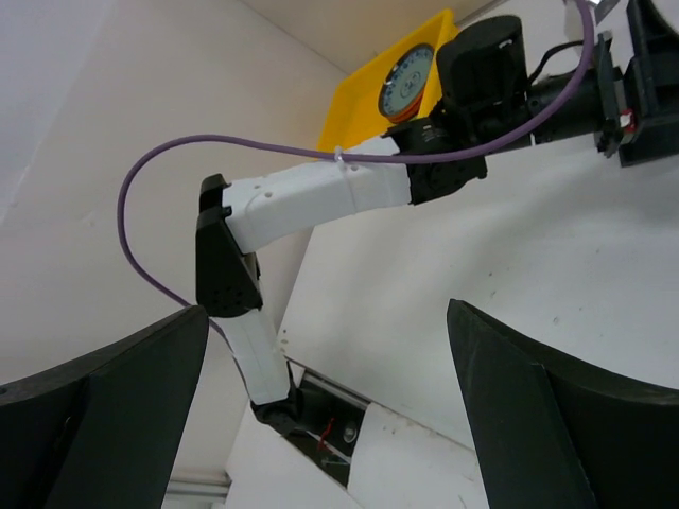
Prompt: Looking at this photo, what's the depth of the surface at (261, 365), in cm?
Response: roughly 54.4 cm

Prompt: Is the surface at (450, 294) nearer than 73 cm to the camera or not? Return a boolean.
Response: true

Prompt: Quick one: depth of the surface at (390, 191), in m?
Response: roughly 0.401 m

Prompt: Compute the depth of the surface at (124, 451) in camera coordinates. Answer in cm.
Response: roughly 9.2 cm

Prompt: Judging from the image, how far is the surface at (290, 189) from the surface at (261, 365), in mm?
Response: roughly 260 mm

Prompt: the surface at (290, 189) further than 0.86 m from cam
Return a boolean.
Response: false

